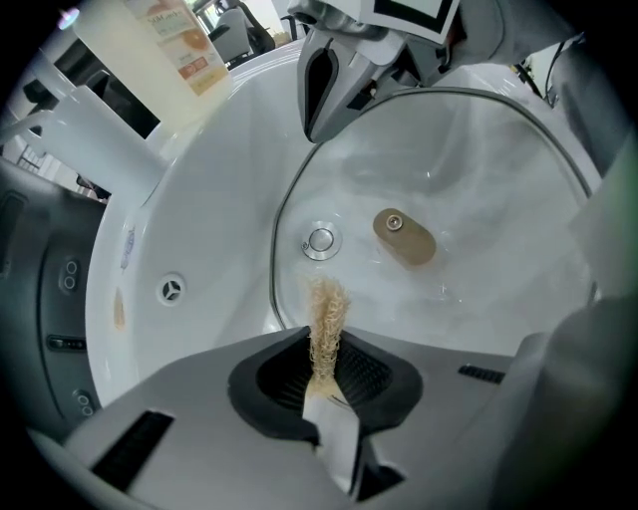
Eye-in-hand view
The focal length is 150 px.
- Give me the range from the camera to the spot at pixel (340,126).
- The depth is 4.6 inches.
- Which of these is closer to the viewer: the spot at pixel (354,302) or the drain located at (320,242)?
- The spot at pixel (354,302) is nearer the lens.
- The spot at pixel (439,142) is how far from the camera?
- Its depth is about 5.9 inches.
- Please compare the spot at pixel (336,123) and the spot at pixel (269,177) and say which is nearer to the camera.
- That would be the spot at pixel (336,123).
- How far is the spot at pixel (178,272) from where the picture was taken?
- Estimated at 4.0 inches.
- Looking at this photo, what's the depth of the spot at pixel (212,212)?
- It's roughly 5.1 inches from the lens.
